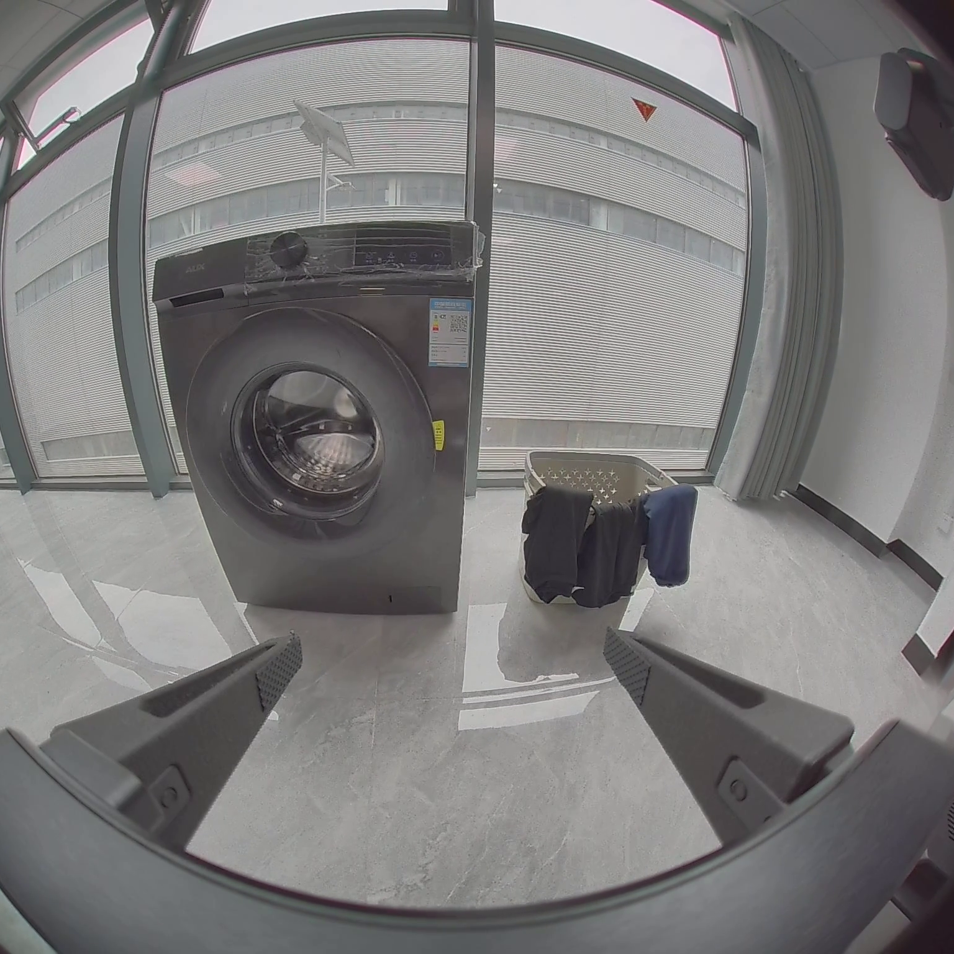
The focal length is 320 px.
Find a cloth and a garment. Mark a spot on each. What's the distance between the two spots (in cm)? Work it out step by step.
Cloth: at (610, 551), depth ≈ 66.1 cm
Garment: at (556, 512), depth ≈ 64.9 cm
Gap across the image ≈ 16.5 cm
Depth gap = 66.1 − 64.9 = 1.2 cm
Total distance = √(gap across the image² + depth gap²) = √(16.5² + 1.2²) = 16.5 cm
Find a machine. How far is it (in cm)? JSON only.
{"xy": [316, 353], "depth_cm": 46.3}
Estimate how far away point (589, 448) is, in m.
1.479
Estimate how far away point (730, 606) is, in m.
0.742
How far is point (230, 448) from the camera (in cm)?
53.9
